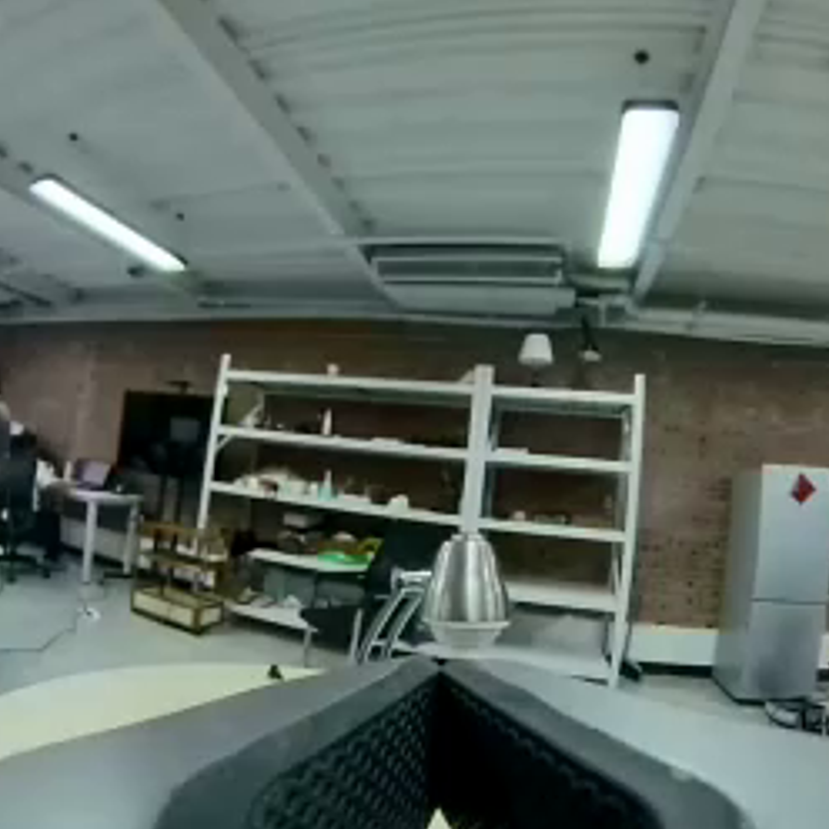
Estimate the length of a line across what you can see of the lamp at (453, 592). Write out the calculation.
Real span ≈ 5.2 cm
Opposite edges: (425, 598), (504, 583)
Span in pixels = √((504 - 425)² + (598 - 583)²) = 80 px
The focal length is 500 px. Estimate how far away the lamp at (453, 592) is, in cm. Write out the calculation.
Distance = focal length · real span / span in pixels = 500 · 5.2 / 80 = 32.5 cm
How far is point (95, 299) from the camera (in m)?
4.713
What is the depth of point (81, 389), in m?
4.616
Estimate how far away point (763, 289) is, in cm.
332.8
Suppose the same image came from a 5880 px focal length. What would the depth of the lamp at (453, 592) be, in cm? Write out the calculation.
Distance = focal length · real span / span in pixels = 5880 · 5.2 / 80 = 382.2 cm
